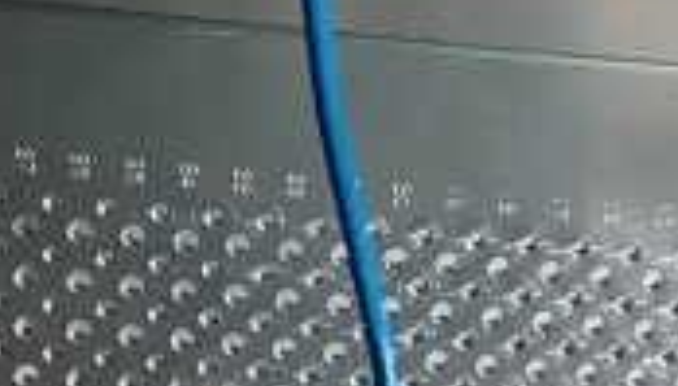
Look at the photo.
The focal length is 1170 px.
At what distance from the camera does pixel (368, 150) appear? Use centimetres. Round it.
44 cm
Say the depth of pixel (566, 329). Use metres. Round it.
0.45 m
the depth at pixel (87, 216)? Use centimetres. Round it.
45 cm
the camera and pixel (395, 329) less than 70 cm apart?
yep
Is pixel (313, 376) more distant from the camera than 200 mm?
yep
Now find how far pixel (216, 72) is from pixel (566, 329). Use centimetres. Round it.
16 cm
